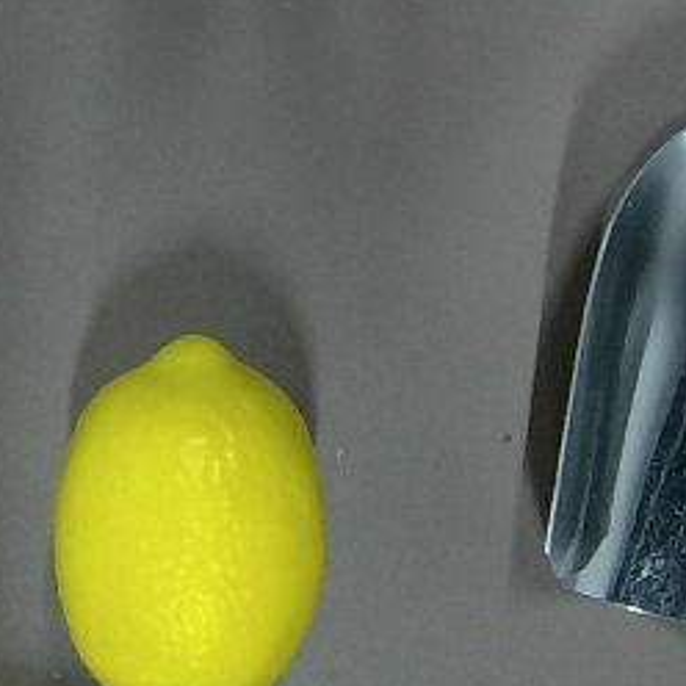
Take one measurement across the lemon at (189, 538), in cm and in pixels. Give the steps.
Physical size ≈ 6.1 cm
Edge pixels: (56, 538), (325, 538)
Apparent size = 325 - 56 = 269 px
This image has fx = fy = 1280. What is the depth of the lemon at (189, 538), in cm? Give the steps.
Depth = focal length · physical size / apparent size = 1280 · 6.1 / 269 = 29.0 cm
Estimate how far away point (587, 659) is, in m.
0.35
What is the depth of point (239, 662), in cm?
27.9
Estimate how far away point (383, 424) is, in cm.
34.3
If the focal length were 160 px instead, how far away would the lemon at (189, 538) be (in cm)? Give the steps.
Depth = focal length · physical size / apparent size = 160 · 6.1 / 269 = 3.6 cm
